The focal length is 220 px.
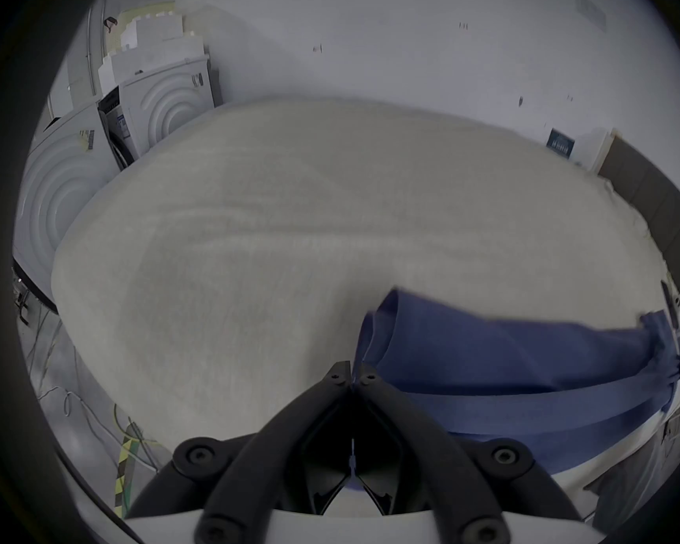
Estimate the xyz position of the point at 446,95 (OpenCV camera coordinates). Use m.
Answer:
(0.470, -0.800, 0.720)

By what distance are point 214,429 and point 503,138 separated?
3.283 feet

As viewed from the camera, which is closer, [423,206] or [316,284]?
[316,284]

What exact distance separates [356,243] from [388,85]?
997 millimetres

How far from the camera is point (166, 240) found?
0.244 meters

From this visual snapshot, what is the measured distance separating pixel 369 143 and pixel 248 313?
0.395 meters

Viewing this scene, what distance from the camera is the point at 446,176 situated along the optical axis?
0.328 metres

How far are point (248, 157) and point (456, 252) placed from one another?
15.56 inches

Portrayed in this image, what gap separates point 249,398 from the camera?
0.143 metres

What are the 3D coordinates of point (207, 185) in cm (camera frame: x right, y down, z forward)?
(-22.6, -14.3, 31.8)

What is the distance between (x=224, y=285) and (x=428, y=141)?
49.8 centimetres

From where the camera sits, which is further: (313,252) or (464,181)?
(464,181)

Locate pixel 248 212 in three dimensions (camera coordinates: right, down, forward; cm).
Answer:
(-11.9, -7.6, 26.8)

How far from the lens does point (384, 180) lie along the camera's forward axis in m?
0.310

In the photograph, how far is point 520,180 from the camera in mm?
350

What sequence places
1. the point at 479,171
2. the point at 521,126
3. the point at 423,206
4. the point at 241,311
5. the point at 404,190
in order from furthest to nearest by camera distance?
the point at 521,126, the point at 479,171, the point at 404,190, the point at 423,206, the point at 241,311

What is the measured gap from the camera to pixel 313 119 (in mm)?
519

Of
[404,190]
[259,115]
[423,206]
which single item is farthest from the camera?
[259,115]

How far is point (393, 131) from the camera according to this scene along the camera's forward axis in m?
0.460

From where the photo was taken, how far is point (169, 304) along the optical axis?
0.190 meters

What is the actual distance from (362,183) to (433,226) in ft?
0.399

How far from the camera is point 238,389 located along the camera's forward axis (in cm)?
14.7

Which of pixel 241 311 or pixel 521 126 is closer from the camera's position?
pixel 241 311
